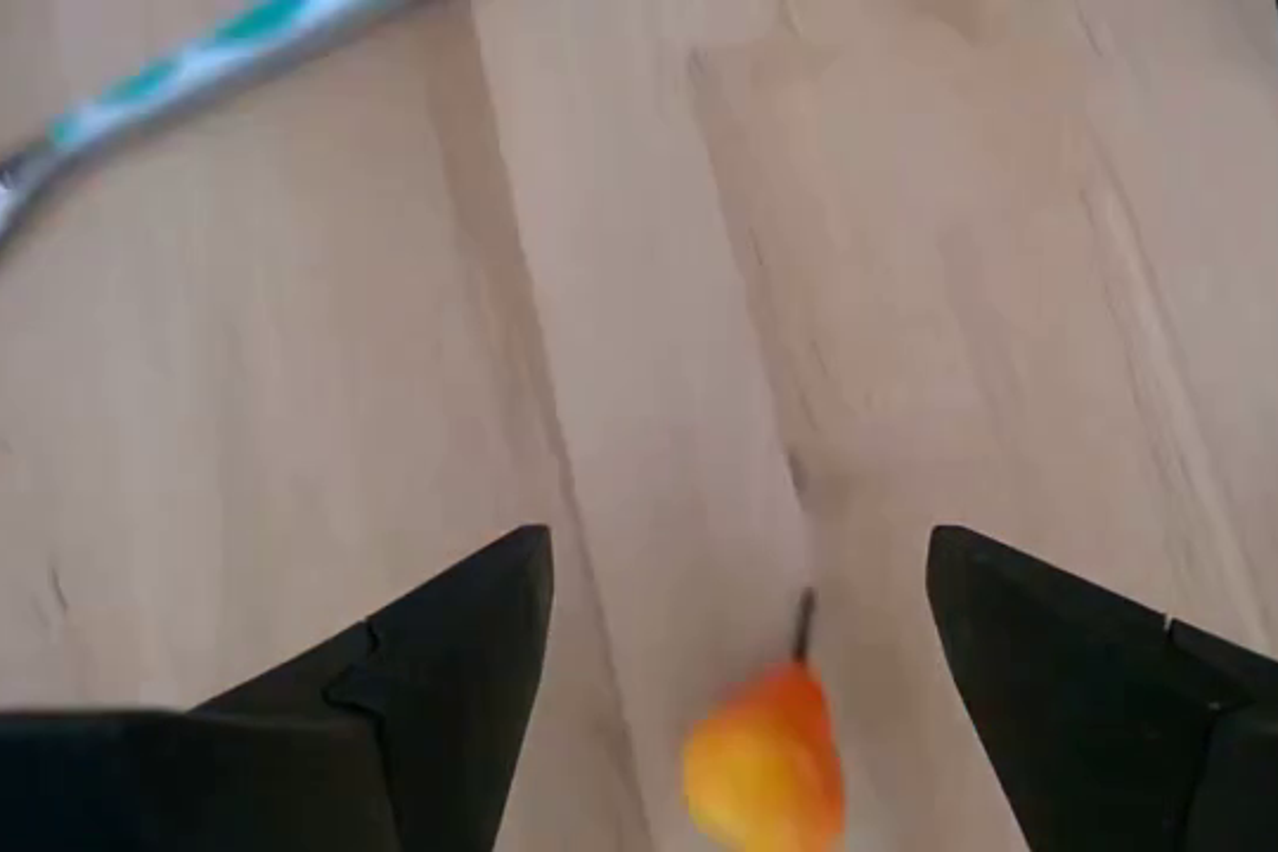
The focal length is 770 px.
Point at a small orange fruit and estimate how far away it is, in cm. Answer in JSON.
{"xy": [767, 756], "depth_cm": 13.1}
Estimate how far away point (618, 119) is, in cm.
17.8
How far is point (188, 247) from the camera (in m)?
0.17
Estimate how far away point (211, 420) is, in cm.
16.2
